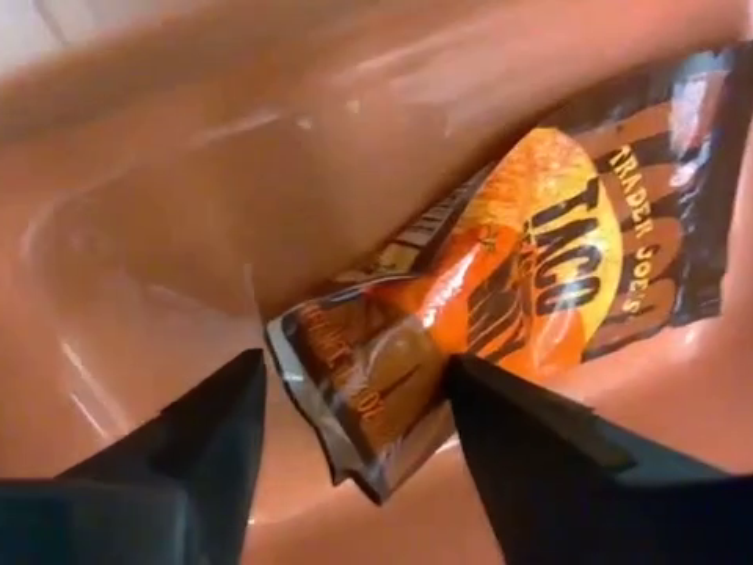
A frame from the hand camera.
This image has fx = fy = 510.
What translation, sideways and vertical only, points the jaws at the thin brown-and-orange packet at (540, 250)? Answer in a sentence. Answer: You'd go 4.0 centimeters right and 2.3 centimeters up.
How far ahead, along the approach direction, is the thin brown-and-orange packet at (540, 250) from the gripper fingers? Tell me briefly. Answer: 1.3 centimeters in the pointing direction.
